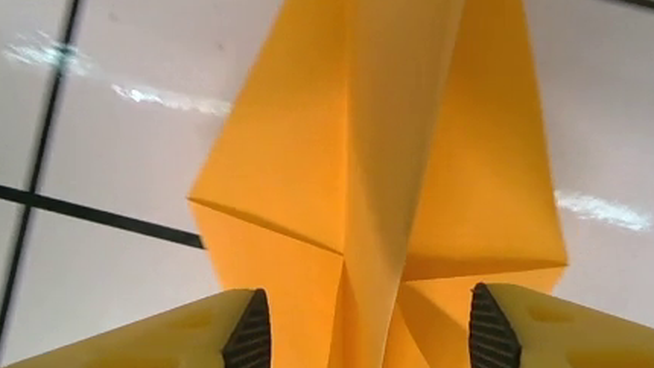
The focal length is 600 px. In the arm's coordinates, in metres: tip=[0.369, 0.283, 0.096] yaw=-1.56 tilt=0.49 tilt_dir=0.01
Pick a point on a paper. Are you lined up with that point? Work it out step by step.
Paper: pixel (346, 207)
Spot straight below the gripper: (368, 242)
Gap right in the picture ≈ -0.006 m
Gap up in the picture ≈ 0.005 m
Picture right, in the arm's axes = (cos(yaw), sin(yaw)) = (cos(-1.56), sin(-1.56)) = (0.011, -1.000)
Picture up, in the arm's axes = (-sin(yaw), cos(yaw)) = (1.000, 0.011)
Move = gap right × picture right + gap up × picture up = -0.006 × (0.011, -1.000) + 0.005 × (1.000, 0.011) = (0.005, 0.006) m
New position = tip + move = (0.369, 0.283) + (0.005, 0.006) = (0.374, 0.289) m
Distance to move = √(0.005² + 0.006²) = 0.008 m
Lined up (within 0.02 m)? 0.008 < 0.02, so yes
